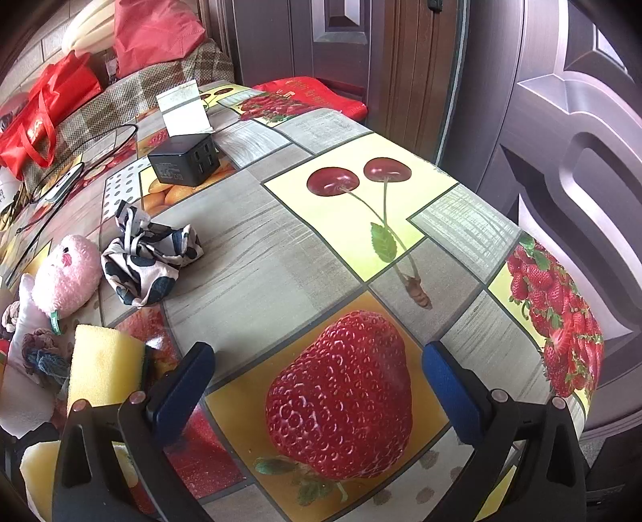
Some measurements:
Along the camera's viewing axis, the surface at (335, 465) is 0.082 m out.
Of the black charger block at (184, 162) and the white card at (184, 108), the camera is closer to the black charger block.
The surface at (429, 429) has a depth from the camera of 0.087 m.
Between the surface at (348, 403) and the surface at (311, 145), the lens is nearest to the surface at (348, 403).
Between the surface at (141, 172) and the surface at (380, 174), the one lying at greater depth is the surface at (141, 172).
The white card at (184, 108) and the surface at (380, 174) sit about 0.259 m from each other.
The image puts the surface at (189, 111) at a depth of 0.234 m.
